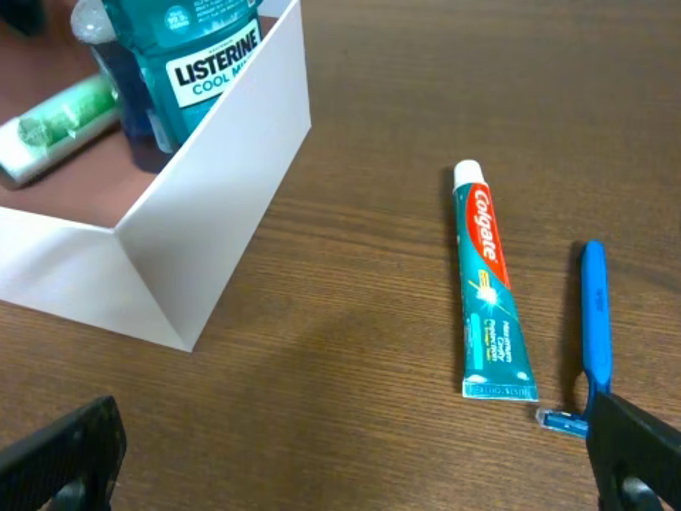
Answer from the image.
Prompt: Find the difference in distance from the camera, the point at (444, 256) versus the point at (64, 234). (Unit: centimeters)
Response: 9.6

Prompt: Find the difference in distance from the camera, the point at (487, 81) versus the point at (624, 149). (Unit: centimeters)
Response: 5.5

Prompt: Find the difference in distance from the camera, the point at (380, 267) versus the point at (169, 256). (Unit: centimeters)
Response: 6.8

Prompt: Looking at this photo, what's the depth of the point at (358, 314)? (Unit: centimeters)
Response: 24.0

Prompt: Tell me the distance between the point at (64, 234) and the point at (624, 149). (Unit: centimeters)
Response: 33.9

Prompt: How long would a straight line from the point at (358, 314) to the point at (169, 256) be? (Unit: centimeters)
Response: 9.9

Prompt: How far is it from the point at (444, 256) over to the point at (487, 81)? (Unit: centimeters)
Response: 18.8

